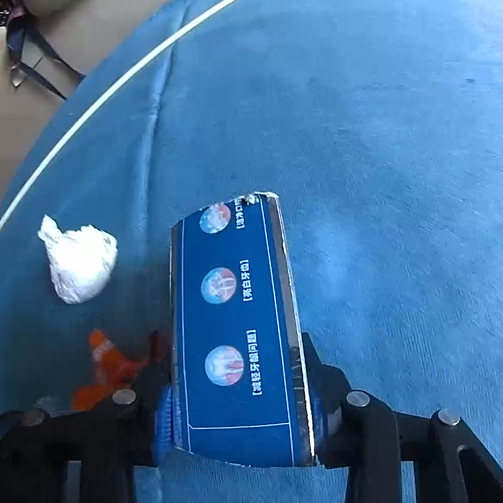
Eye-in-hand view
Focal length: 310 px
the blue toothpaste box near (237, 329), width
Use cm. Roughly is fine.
Approximately 4 centimeters.
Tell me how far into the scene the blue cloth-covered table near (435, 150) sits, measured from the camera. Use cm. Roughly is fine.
Estimated at 13 centimeters.
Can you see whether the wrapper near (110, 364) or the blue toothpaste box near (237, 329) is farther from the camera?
The wrapper, it's more distant.
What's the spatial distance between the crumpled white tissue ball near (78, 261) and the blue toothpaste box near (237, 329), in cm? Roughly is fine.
Somewhere around 13 centimeters.
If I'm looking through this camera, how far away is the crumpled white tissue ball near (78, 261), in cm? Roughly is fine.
Roughly 17 centimeters.
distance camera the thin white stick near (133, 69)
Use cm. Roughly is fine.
About 31 centimeters.
